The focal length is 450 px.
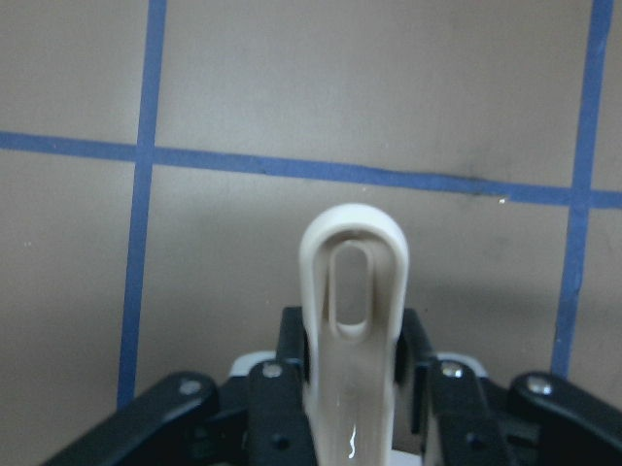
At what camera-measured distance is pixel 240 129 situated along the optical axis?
25.5cm

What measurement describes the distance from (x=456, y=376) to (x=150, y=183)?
210 millimetres

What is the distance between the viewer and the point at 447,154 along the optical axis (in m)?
0.245

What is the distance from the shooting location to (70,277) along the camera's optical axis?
263mm

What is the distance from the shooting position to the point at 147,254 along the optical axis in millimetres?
259

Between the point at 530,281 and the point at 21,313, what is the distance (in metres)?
0.291

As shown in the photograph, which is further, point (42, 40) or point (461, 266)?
point (42, 40)

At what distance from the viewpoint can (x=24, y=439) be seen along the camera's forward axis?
0.265 metres

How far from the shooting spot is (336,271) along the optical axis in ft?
0.820

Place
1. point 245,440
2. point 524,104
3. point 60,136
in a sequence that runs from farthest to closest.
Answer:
point 60,136 → point 524,104 → point 245,440

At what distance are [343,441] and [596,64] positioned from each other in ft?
0.753

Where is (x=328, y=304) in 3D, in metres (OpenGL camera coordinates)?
(0.004, -0.024, -0.151)

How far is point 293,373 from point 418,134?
6.96 inches

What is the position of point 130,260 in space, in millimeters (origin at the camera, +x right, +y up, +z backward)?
(-107, -17, -260)

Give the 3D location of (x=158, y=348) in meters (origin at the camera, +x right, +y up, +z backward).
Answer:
(-0.090, -0.067, -0.258)

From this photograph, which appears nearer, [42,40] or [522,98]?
[522,98]

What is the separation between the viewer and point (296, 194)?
25.3cm

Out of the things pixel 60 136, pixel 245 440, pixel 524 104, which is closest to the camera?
pixel 245 440

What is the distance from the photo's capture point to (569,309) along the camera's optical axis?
23.9 centimetres

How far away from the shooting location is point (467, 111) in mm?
245

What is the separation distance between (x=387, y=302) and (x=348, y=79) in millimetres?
156

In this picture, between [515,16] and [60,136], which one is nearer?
[515,16]

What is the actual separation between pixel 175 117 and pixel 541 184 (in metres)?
0.207
